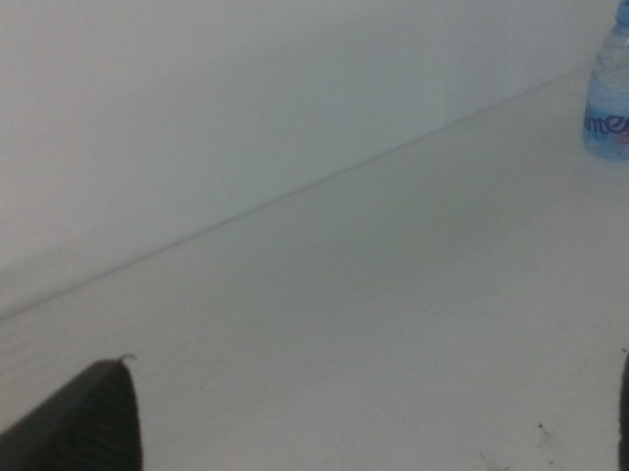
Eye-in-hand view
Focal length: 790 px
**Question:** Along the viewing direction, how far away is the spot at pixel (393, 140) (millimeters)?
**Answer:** The camera is 870 mm from the spot at pixel (393, 140).

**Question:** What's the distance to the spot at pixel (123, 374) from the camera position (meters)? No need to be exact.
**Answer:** Roughly 0.11 m.

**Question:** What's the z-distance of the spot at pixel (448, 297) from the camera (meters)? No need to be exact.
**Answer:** Roughly 0.68 m from the viewpoint.

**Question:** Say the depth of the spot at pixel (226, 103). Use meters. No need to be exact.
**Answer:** That's 0.73 m.

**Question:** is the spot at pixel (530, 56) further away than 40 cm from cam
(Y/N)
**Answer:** Y

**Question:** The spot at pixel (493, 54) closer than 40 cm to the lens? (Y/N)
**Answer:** N

